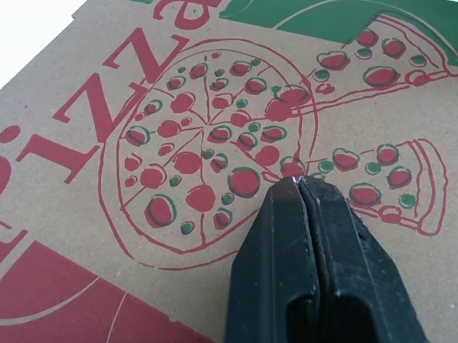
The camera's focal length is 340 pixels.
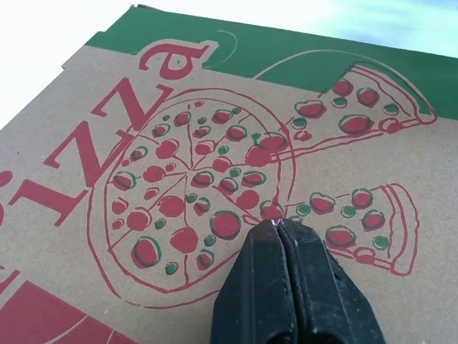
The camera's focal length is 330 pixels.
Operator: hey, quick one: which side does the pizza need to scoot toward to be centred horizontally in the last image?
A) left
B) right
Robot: A
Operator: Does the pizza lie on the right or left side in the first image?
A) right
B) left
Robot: A
